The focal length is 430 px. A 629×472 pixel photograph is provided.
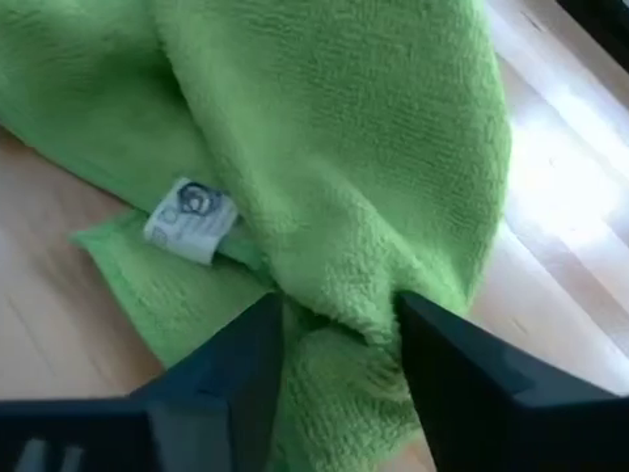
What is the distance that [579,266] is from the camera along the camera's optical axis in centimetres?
17.0

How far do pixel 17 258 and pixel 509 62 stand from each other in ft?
0.699

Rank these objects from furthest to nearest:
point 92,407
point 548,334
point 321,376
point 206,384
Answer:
point 548,334 > point 321,376 > point 206,384 > point 92,407

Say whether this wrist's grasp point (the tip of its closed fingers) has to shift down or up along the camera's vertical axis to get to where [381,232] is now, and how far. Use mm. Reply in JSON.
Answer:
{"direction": "up", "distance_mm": 20}

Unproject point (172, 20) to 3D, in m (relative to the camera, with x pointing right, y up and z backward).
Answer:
(-0.037, 0.056, -0.109)

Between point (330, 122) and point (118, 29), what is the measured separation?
6.3 cm

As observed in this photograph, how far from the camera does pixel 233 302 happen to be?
0.370 ft

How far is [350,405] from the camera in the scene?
10.0cm

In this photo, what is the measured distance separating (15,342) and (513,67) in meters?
0.222

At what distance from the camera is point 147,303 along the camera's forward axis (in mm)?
108

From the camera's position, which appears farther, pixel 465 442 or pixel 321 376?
pixel 321 376

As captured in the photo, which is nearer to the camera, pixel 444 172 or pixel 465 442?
pixel 465 442

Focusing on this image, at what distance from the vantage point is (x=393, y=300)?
0.337 ft

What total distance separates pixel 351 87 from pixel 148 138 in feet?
0.195

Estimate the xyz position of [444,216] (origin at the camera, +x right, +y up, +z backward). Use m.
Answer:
(0.034, 0.005, -0.113)

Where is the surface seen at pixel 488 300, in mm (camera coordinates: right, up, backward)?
(61, -23, -150)

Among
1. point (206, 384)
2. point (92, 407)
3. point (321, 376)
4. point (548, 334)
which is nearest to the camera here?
point (92, 407)

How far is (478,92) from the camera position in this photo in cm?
10.6

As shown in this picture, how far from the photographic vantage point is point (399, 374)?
0.329 ft

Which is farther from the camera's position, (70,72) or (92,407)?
(70,72)

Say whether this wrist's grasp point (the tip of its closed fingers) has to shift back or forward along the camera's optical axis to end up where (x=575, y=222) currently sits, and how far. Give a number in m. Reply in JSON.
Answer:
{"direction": "forward", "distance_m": 0.069}

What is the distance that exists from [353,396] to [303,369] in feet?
0.044

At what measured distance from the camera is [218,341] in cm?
7.6

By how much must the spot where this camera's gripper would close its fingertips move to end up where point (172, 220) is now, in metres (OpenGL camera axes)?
(-0.046, 0.023, -0.003)

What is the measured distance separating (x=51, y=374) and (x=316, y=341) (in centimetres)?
6.5

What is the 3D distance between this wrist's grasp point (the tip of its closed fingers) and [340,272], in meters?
0.016

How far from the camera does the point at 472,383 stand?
0.068m
